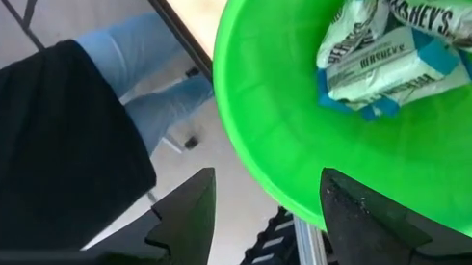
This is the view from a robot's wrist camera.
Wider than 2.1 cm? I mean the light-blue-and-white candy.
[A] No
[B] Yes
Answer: [B]
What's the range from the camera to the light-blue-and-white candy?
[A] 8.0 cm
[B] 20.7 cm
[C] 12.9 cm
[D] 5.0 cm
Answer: [B]
